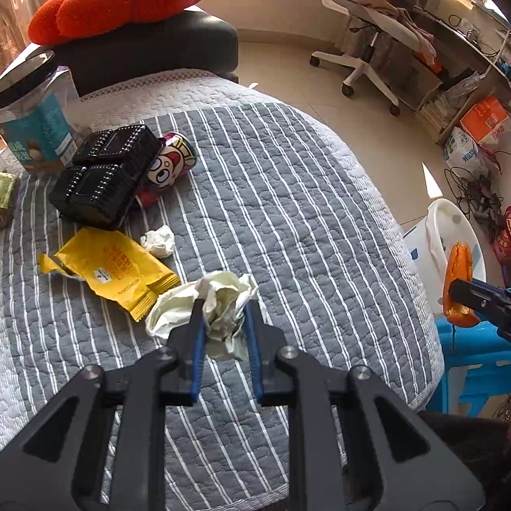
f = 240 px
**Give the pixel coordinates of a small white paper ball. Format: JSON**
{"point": [158, 242]}

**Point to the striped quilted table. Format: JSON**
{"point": [295, 204]}

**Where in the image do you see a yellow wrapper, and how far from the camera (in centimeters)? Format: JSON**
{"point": [113, 267], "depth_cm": 21.9}

